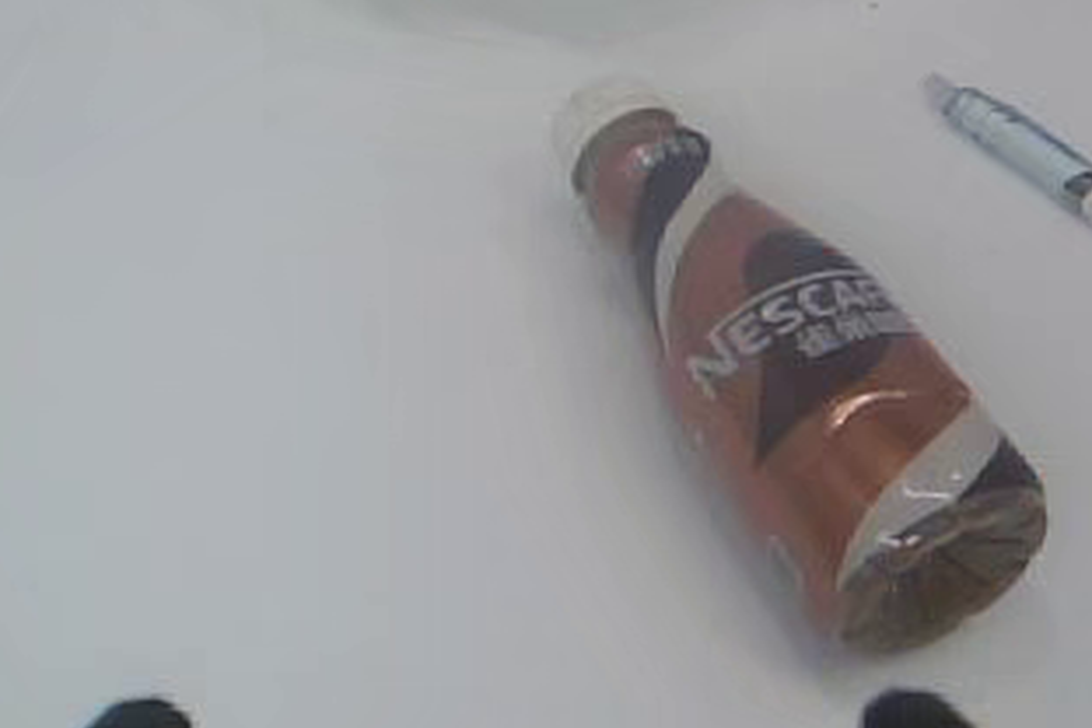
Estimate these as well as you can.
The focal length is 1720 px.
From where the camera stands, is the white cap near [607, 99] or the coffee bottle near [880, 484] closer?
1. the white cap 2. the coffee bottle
2.

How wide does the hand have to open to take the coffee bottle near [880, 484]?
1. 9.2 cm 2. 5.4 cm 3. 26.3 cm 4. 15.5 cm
2.

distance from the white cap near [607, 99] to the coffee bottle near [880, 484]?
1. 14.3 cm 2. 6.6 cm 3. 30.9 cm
1.

